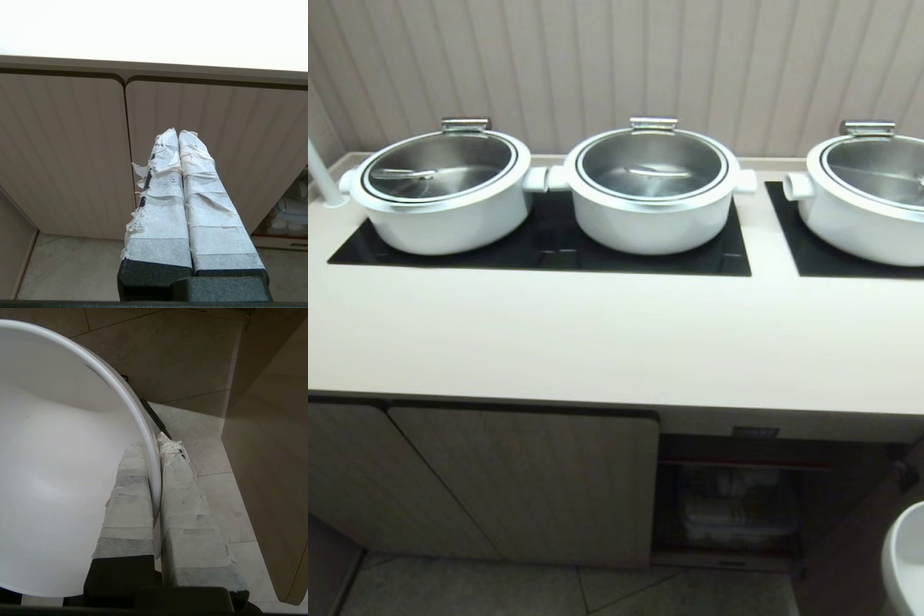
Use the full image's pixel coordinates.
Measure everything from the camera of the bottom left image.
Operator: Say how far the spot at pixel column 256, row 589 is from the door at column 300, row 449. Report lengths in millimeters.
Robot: 1216 mm.
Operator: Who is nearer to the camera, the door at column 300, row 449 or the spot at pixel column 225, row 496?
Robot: The door at column 300, row 449.
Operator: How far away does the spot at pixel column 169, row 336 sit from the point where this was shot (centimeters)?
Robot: 108.7 cm.
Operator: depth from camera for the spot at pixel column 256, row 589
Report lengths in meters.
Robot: 1.345 m.
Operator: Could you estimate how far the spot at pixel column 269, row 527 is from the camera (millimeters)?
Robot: 411 mm.
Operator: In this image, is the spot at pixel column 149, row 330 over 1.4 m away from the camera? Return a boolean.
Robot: False
